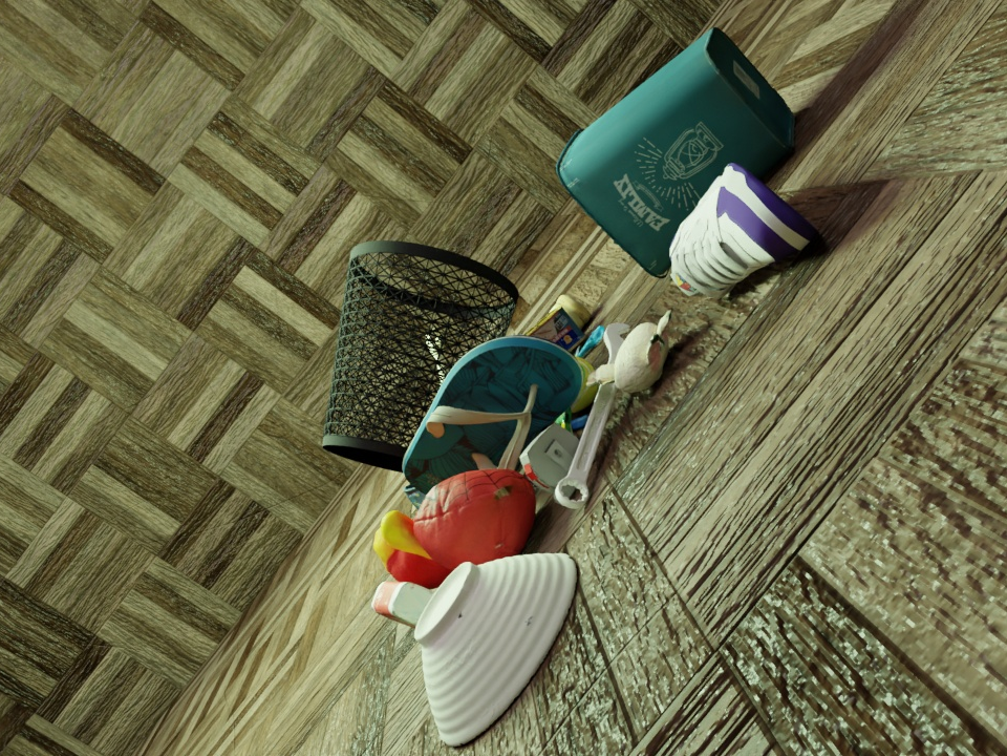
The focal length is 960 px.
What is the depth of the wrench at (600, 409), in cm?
96.0
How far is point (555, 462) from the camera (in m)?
0.913
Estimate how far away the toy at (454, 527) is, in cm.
97.7
